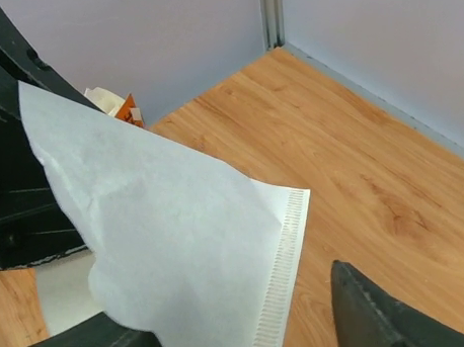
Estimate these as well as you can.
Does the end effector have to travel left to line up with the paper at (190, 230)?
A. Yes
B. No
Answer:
A. Yes
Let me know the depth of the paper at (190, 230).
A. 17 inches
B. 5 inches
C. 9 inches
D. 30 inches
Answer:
B. 5 inches
